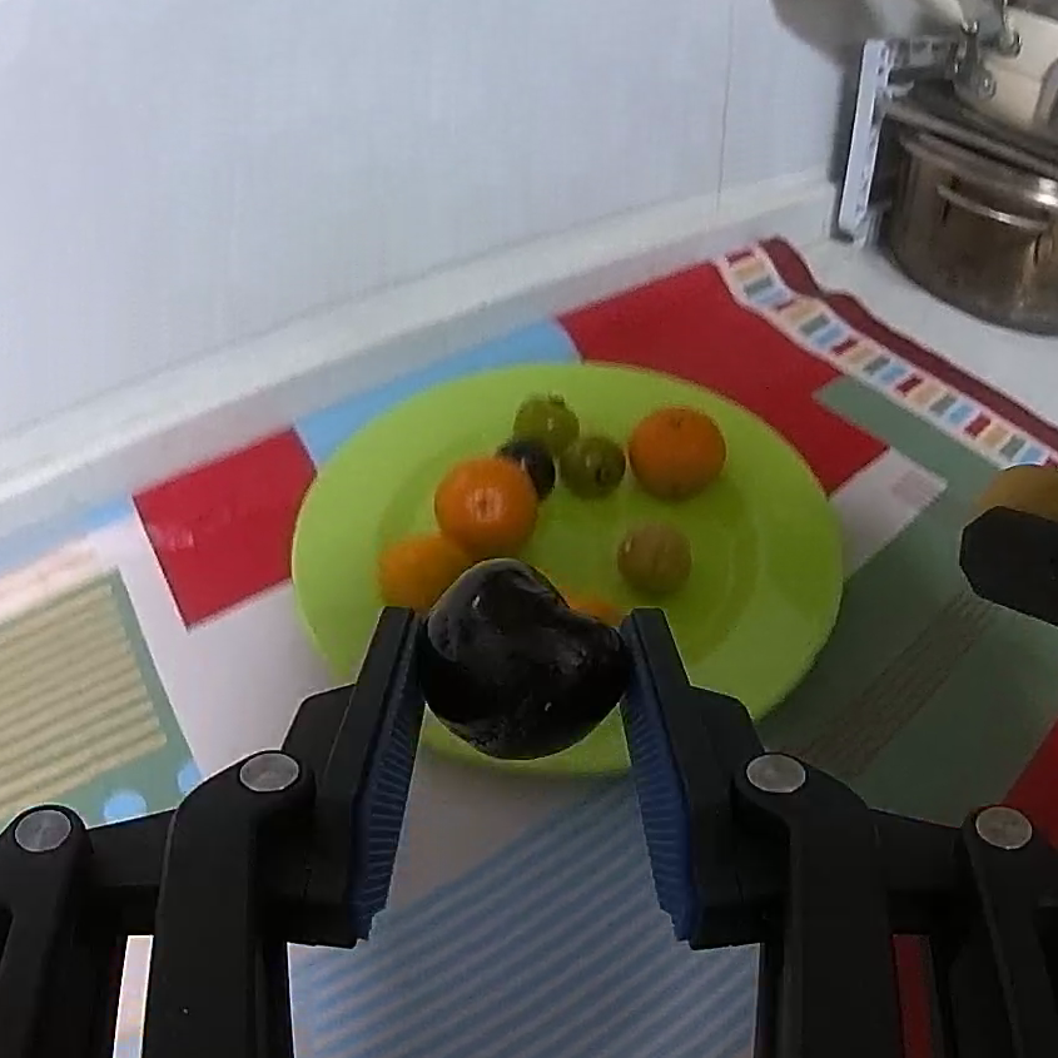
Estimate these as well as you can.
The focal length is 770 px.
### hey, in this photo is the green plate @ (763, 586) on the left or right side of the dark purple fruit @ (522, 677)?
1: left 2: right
2

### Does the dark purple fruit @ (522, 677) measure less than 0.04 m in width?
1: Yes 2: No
1

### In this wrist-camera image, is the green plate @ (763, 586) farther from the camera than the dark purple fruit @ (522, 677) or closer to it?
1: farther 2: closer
1

